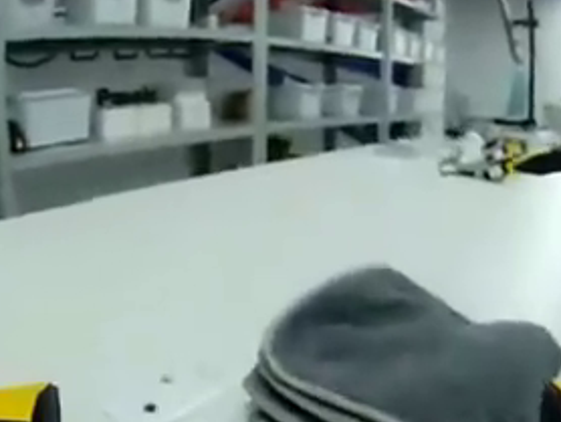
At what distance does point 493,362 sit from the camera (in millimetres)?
217

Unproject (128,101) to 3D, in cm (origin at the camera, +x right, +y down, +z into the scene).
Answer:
(-96.4, -68.1, 252.7)

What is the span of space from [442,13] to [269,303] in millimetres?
5091

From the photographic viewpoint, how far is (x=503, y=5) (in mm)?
1640

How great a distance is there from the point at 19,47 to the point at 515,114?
2.609m

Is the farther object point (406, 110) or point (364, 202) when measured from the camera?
point (406, 110)

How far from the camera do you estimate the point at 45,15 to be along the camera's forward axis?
5.304 ft

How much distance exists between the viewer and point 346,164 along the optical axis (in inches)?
46.88

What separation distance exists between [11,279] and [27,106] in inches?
64.51

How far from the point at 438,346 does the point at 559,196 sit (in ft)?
2.704

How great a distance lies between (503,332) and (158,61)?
276.3cm

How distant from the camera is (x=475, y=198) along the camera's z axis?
32.91 inches

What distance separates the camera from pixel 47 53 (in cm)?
205.3

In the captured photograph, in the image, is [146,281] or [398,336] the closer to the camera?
[398,336]

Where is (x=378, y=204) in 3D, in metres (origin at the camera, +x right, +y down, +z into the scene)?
(0.182, -0.011, 0.786)

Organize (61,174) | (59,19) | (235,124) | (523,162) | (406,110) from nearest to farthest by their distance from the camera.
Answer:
(523,162)
(59,19)
(61,174)
(235,124)
(406,110)

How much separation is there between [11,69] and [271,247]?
7.012 feet

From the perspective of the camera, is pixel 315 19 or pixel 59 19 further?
pixel 315 19

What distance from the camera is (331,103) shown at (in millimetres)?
3253

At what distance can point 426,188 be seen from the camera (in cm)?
92.2

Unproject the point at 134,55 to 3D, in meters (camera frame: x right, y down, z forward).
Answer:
(-0.933, -0.977, 2.482)

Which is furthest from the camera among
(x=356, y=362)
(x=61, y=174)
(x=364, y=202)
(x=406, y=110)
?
(x=406, y=110)

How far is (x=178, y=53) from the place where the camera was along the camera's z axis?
8.912 feet
